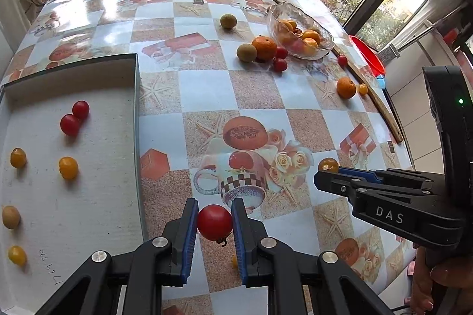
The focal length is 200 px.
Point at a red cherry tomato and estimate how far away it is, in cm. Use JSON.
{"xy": [214, 222], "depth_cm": 10.5}
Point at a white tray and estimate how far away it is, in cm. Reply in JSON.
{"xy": [83, 223], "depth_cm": 15.2}
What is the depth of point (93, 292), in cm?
4.4
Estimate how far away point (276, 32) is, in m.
0.263
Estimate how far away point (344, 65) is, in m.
0.318
